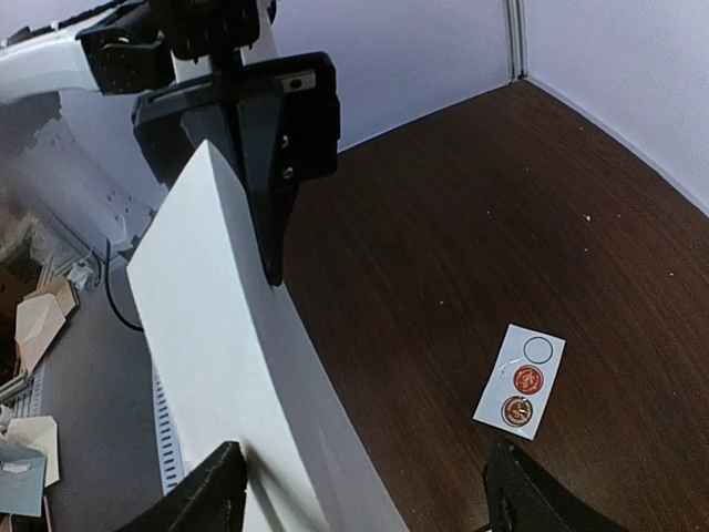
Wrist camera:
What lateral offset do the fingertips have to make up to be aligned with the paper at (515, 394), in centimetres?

right 16 cm

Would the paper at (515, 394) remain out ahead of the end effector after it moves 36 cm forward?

no

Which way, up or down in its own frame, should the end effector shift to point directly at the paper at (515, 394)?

down

